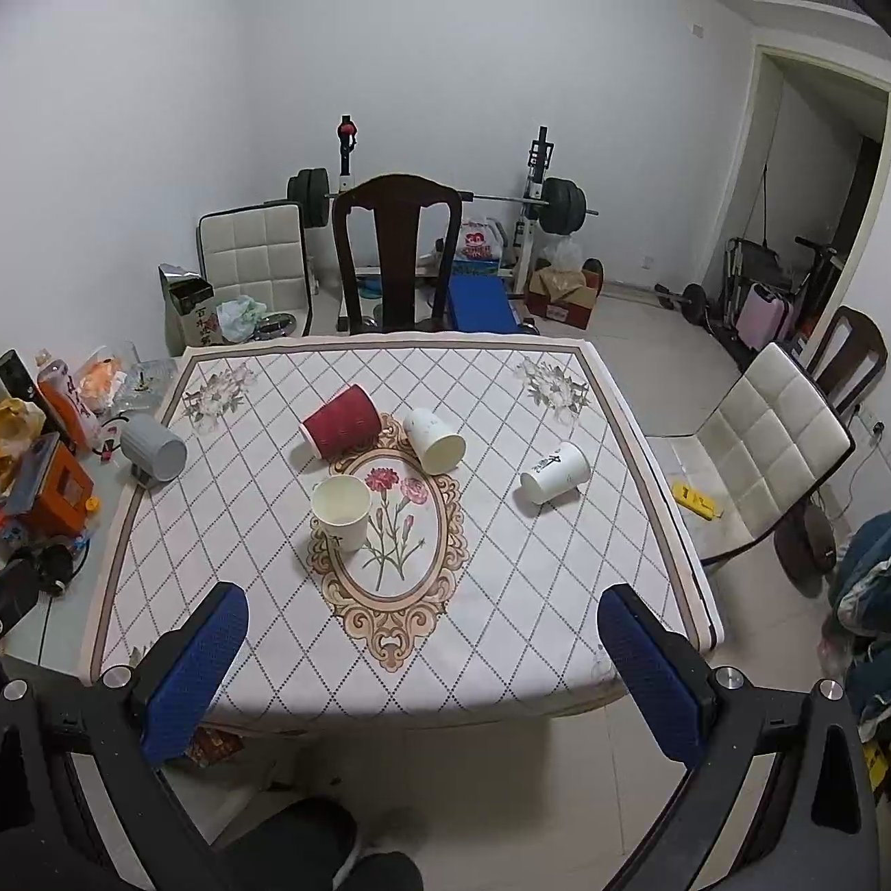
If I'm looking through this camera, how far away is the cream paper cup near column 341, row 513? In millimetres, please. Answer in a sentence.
Relative to the camera, the cream paper cup near column 341, row 513 sits at a depth of 493 mm.

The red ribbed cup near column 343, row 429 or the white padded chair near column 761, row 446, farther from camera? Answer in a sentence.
Measured from the camera, the farther of the red ribbed cup near column 343, row 429 and the white padded chair near column 761, row 446 is the white padded chair.

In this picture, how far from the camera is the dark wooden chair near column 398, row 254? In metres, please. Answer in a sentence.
From where the picture was taken, the dark wooden chair near column 398, row 254 is about 1.278 m away.

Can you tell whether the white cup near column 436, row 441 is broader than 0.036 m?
Yep.

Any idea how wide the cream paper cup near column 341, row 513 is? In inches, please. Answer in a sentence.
The breadth of the cream paper cup near column 341, row 513 is about 2.8 in.

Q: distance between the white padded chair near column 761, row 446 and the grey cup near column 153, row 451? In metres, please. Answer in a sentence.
The vector from the white padded chair near column 761, row 446 to the grey cup near column 153, row 451 has a length of 1.370 m.

